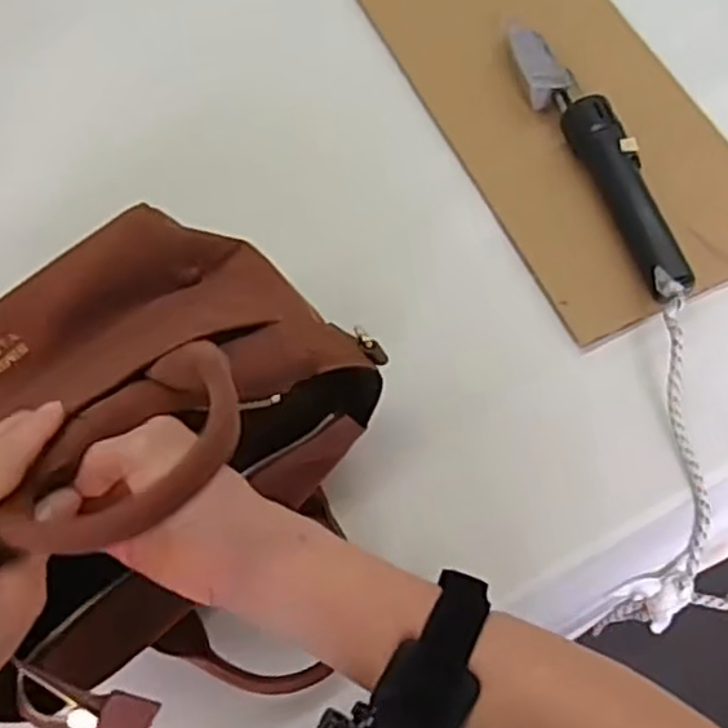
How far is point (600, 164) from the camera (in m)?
0.572
